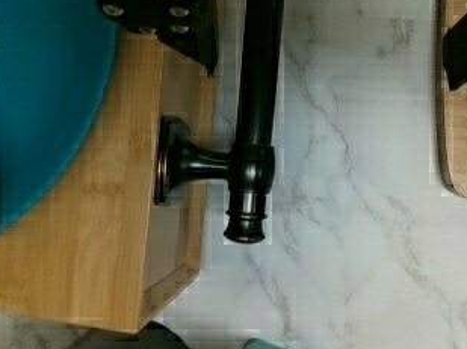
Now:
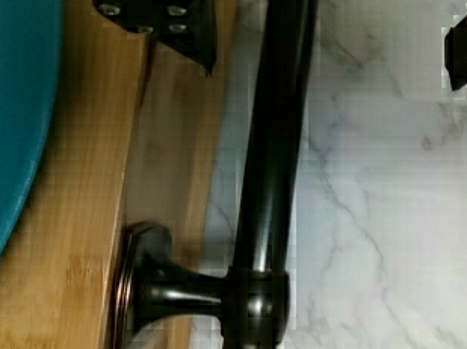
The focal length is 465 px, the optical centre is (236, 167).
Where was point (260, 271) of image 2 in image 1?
[254, 146]
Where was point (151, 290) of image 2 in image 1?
[180, 162]
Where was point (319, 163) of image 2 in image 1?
[298, 74]
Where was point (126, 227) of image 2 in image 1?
[163, 117]
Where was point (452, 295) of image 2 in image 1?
[399, 170]
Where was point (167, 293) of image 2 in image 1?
[190, 164]
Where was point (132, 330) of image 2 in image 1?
[169, 187]
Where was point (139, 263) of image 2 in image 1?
[171, 144]
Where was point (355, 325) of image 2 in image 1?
[328, 196]
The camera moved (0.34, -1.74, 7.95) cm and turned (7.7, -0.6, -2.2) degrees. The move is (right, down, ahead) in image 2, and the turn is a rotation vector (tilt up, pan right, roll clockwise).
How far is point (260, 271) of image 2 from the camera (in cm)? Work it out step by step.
In image 1: (254, 146)
Lens distortion: small
Without the rotation = (254, 146) rotated by (-7.7, 0.6, 2.2) degrees = (259, 209)
Shift in y = 209 - 271 = -62 px
Pixels from centre = 209 - 167 = 42 px
Depth = (focal length × move down - pixels from centre × move ahead) / shift = (465 × (-1.74) - 42 × 7.95) / (-62) = (-809.1 - 333.9) / (-62) = -1143 / (-62) = 18.4 cm
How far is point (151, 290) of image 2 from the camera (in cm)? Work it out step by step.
In image 1: (180, 162)
Lens distortion: small
Without the rotation = (180, 162) rotated by (-7.7, 0.6, 2.2) degrees = (184, 223)
Shift in y = 223 - 290 = -67 px
Pixels from centre = 223 - 167 = 56 px
Depth = (focal length × move down - pixels from centre × move ahead) / shift = (465 × (-1.74) - 56 × 7.95) / (-67) = (-809.1 - 445.2) / (-67) = -1254.3 / (-67) = 18.7 cm
